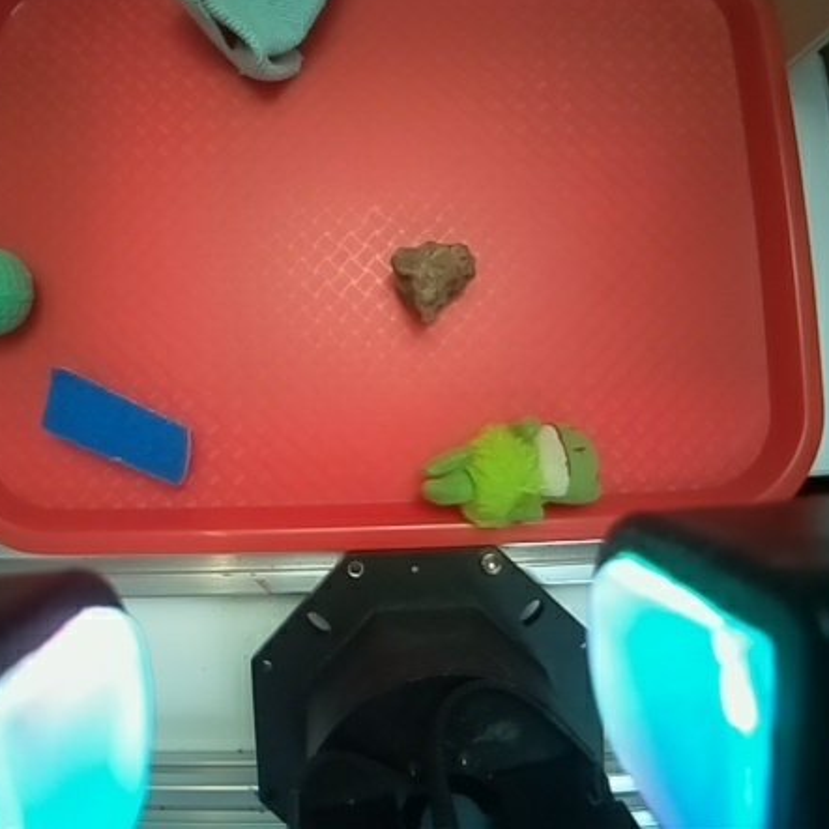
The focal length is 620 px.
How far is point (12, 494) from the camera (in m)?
0.277
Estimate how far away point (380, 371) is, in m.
0.287
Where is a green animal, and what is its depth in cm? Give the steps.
Location: (524, 465)
Opposite edges: (424, 486), (598, 460)
Span in the image = sqrt((598 - 424)^2 + (486 - 460)^2) = 176 px
Real span: about 7.5 cm
Depth = focal length * real span / span in the image = 620 * 7.5 / 176 = 26.4 cm
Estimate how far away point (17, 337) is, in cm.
28.3
